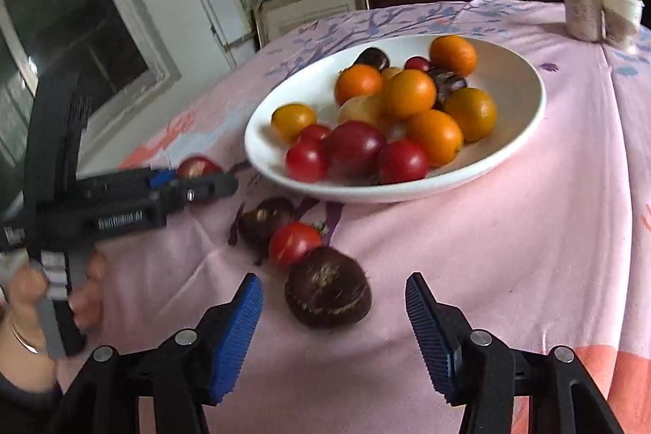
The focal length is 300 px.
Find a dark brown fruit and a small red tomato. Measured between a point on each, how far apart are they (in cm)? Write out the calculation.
Dark brown fruit: at (328, 292), depth ≈ 13.9 cm
Small red tomato: at (294, 242), depth ≈ 16.2 cm
Difference across the image ≈ 2.8 cm
Depth difference = 16.2 - 13.9 = 2.3 cm
Distance = sqrt(difference across the image^2 + depth difference^2) = sqrt(2.8^2 + 2.3^2) = 3.6 cm
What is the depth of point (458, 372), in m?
0.067
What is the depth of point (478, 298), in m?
0.129
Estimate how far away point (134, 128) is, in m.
1.071
